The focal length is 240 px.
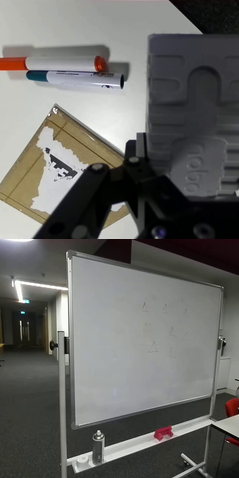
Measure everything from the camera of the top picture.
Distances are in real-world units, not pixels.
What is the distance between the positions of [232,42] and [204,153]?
59 millimetres

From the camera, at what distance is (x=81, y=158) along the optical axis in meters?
0.362

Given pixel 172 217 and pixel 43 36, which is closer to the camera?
pixel 172 217

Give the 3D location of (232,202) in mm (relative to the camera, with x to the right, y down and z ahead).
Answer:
(47, 34, 96)

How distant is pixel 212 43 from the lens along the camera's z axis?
0.111 meters

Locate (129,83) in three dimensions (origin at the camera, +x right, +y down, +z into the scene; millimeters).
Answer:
(12, -41, 276)

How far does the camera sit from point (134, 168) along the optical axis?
118 mm

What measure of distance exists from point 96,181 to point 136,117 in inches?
7.70

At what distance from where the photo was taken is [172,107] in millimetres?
123

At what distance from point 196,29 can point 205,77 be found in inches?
5.12

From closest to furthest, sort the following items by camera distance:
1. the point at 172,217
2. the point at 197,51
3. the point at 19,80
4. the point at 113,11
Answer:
1. the point at 172,217
2. the point at 197,51
3. the point at 113,11
4. the point at 19,80

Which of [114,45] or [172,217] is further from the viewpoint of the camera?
[114,45]

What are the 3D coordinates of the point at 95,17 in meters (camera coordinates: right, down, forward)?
(-0.024, -0.103, 0.247)

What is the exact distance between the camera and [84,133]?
0.333 m

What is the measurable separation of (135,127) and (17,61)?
15.5 cm

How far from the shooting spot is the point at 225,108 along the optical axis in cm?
12.0

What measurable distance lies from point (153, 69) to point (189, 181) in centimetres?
6.7

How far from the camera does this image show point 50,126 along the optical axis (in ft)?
1.127

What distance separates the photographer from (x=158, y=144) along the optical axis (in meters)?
0.130

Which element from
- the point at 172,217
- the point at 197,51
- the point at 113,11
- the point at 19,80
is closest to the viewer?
the point at 172,217

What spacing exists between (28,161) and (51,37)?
0.210 meters

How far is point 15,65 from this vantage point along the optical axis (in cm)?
28.9

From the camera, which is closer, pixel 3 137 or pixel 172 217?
pixel 172 217
